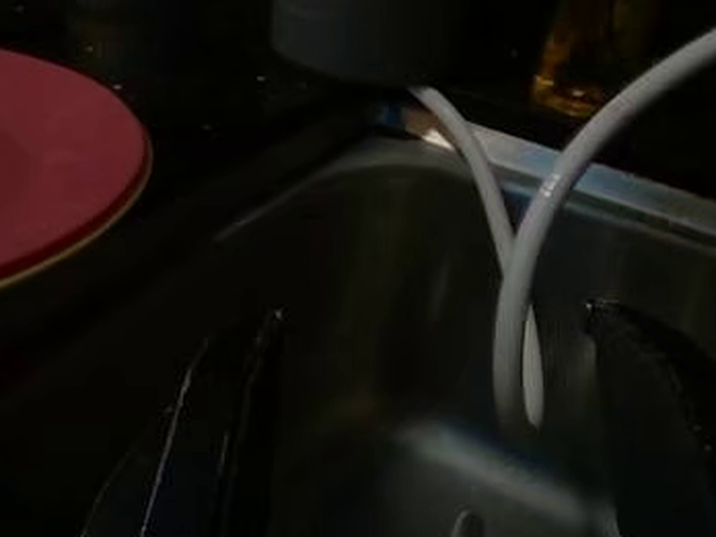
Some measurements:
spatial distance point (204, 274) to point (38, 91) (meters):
0.10
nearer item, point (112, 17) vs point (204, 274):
point (204, 274)
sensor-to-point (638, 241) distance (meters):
0.44
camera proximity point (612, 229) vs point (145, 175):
point (145, 175)
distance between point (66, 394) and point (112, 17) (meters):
0.29
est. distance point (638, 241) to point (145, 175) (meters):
0.27
